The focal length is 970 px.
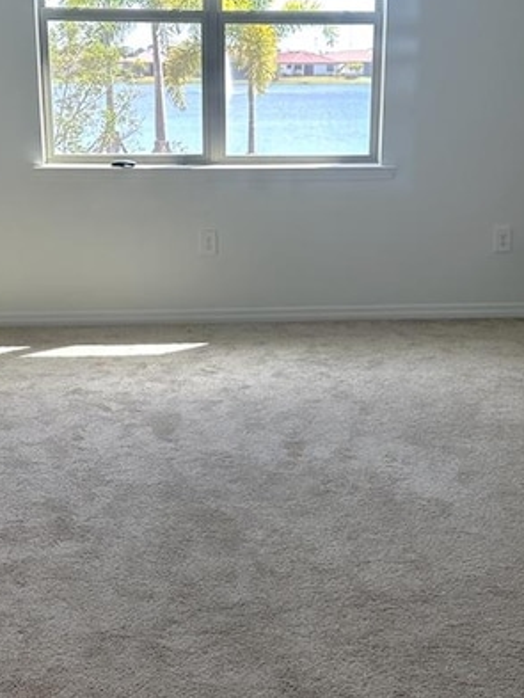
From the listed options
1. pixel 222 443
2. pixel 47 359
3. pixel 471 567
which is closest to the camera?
pixel 471 567

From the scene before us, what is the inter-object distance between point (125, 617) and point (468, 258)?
3.21 m

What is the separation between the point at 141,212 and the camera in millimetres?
4787

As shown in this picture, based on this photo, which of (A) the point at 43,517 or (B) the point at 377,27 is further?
(B) the point at 377,27

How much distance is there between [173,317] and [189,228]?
18.2 inches

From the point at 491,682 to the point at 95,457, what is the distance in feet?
5.24

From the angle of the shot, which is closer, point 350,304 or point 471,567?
point 471,567

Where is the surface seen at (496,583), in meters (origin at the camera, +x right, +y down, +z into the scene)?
(0.59, 0.59, 2.49)

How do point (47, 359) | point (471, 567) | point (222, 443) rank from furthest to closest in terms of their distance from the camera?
point (47, 359)
point (222, 443)
point (471, 567)

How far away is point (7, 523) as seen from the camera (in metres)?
2.80

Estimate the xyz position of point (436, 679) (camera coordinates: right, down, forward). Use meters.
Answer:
(0.37, 0.71, 2.12)

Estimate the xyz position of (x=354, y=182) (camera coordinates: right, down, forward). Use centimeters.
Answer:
(46, -84, 486)

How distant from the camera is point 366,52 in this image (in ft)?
15.6

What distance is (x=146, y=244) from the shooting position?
15.8ft

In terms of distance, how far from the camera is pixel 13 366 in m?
4.24

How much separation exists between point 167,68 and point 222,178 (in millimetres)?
591

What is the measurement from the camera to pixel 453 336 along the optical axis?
4.76m

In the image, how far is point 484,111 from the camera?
482 cm

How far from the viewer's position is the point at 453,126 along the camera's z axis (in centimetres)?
483

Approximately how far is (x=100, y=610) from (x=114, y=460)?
0.90 meters

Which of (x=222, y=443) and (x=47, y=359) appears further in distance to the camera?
(x=47, y=359)

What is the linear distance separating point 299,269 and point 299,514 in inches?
88.6

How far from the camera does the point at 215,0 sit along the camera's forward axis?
15.1 ft
